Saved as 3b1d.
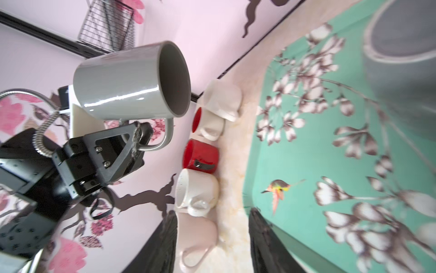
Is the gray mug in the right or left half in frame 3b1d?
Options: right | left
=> left
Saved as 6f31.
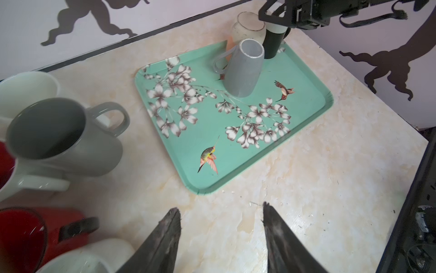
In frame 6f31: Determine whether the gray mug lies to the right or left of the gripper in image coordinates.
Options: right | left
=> left
